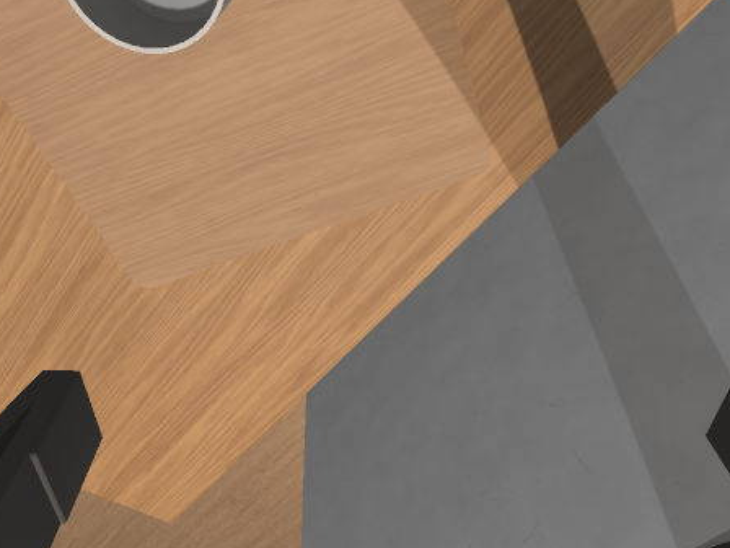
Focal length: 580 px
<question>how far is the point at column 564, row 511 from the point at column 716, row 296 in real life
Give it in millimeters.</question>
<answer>They're about 232 mm apart.</answer>
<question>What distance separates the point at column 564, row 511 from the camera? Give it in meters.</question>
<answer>Roughly 0.530 m from the viewpoint.</answer>
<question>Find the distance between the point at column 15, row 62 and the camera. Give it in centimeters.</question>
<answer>Its depth is about 39.7 cm.</answer>
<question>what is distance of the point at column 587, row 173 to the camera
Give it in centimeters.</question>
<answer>Estimated at 74.6 cm.</answer>
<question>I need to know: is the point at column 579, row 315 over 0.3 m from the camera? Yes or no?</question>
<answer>yes</answer>
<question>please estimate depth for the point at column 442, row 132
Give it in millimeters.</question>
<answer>It's roughly 447 mm from the lens.</answer>
